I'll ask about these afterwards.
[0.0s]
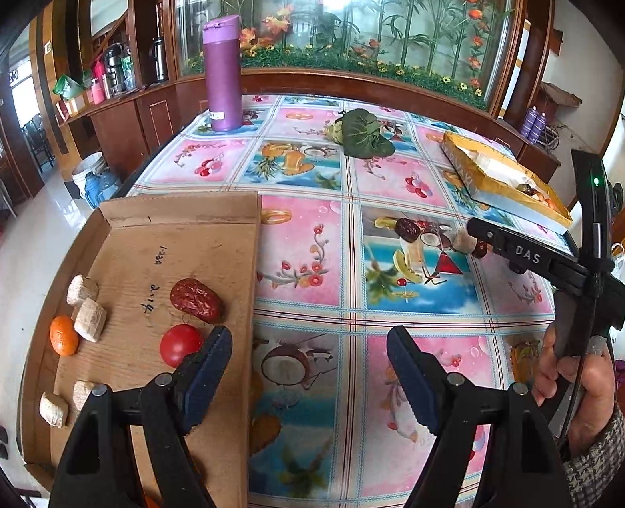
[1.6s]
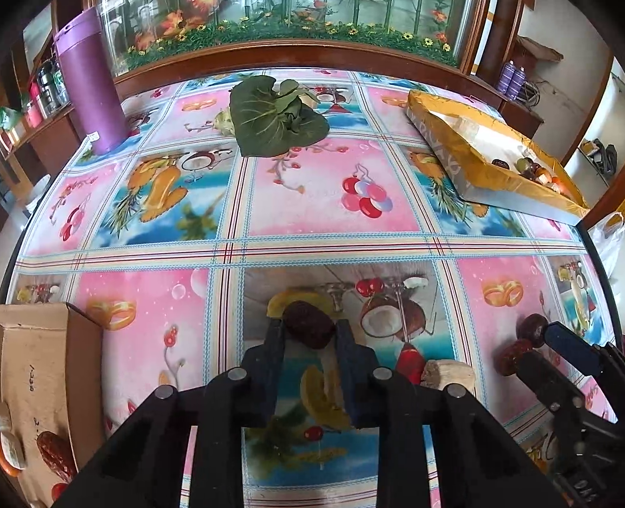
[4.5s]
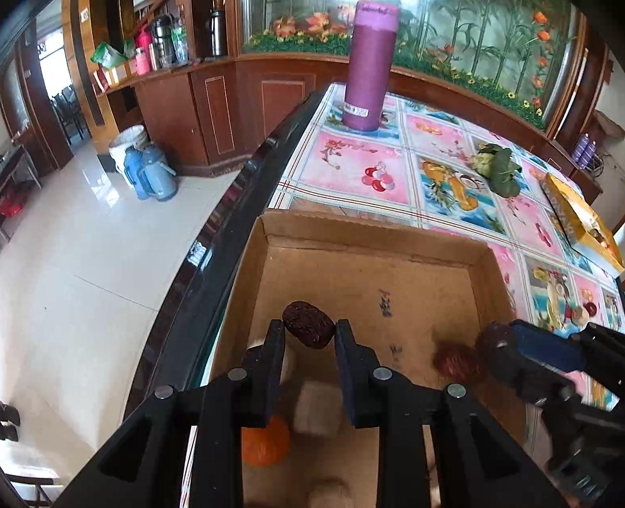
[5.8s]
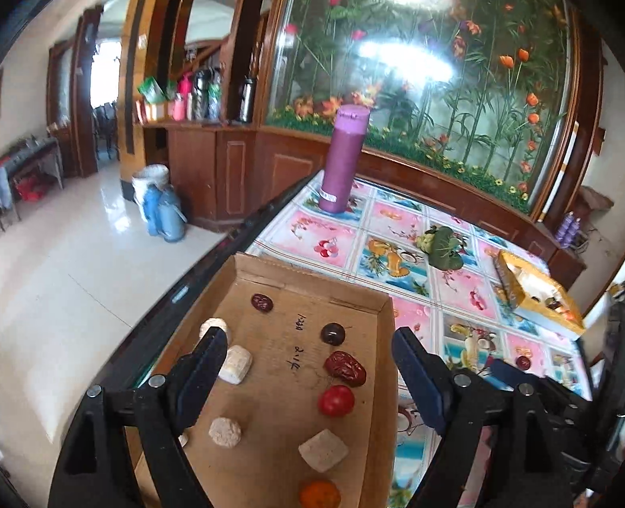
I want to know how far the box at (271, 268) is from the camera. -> 30.4 cm
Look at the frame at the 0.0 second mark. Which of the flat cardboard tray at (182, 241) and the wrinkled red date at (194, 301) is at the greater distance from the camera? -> the flat cardboard tray
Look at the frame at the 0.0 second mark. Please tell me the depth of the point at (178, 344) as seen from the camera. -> 13.4 cm
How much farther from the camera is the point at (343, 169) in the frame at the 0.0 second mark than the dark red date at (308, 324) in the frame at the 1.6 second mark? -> 20.1 cm
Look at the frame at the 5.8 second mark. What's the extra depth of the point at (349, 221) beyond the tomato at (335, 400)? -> 31.5 cm
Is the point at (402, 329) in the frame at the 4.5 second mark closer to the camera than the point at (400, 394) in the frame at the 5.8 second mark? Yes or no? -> yes
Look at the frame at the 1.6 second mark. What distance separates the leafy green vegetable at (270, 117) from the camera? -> 19.9 cm
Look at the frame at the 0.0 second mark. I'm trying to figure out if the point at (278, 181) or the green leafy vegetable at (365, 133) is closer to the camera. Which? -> the point at (278, 181)
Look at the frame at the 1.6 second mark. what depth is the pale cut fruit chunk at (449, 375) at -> 9.9 cm
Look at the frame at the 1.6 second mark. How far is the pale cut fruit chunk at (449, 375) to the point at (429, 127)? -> 24.9 cm
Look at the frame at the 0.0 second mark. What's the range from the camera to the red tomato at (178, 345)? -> 13.4 cm
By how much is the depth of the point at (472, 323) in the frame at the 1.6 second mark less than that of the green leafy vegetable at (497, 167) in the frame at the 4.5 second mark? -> 14.3 cm
